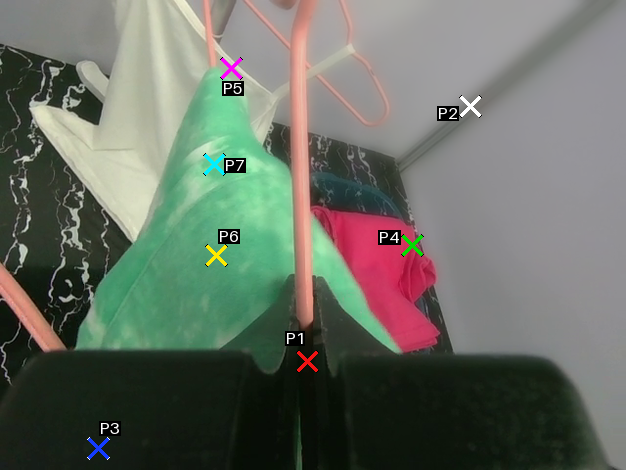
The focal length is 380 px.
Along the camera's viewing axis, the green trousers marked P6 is 16.6 cm out.
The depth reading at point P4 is 71.8 cm.
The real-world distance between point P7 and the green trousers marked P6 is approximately 5.2 cm.
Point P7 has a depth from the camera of 19.3 cm.
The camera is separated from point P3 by 2.9 cm.
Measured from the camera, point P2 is 85.0 cm away.
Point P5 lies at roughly 42.3 cm from the camera.
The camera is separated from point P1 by 8.9 cm.
